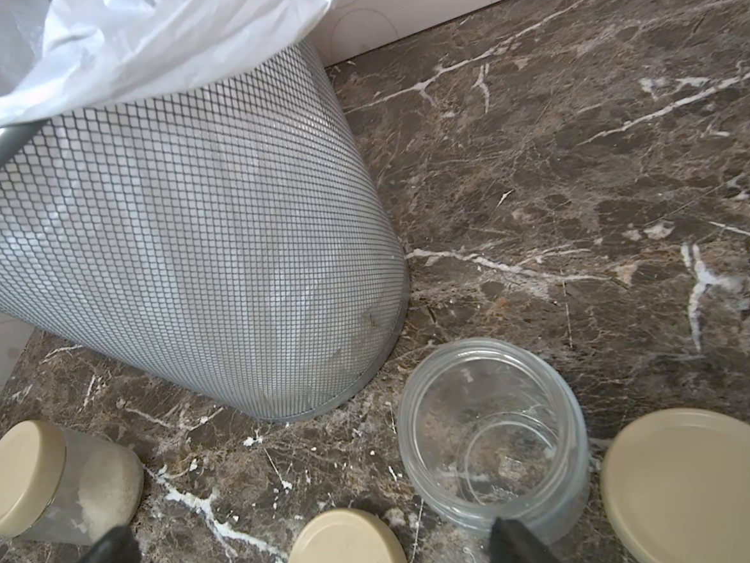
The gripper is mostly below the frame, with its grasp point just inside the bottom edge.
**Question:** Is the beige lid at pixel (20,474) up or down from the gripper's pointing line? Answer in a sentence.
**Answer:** It's down in the gripper's frame.

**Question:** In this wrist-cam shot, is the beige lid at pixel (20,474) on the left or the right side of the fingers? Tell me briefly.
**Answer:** left

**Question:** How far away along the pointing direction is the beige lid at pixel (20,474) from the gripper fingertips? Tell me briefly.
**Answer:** 0.181 m or so.

